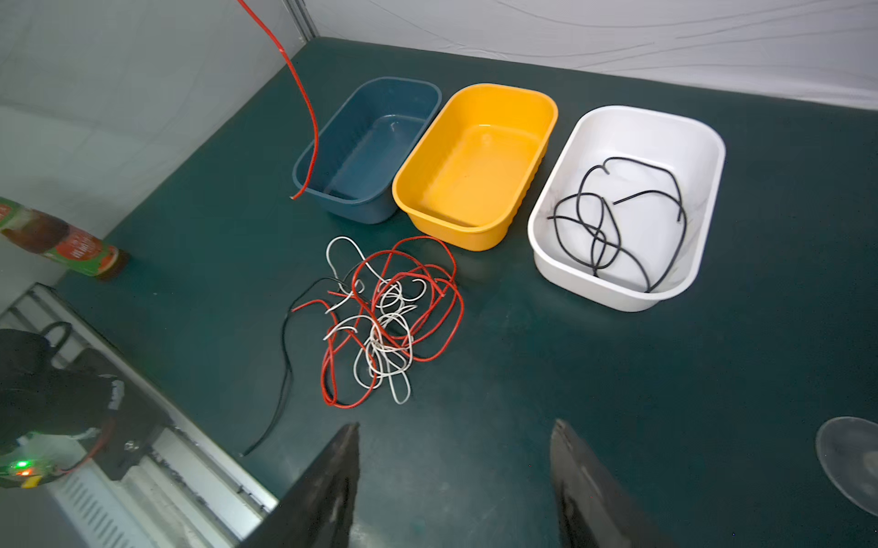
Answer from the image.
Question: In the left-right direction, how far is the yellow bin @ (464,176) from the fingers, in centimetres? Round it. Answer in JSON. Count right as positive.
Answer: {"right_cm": 2}

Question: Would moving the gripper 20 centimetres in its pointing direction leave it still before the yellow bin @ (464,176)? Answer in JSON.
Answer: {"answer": true}

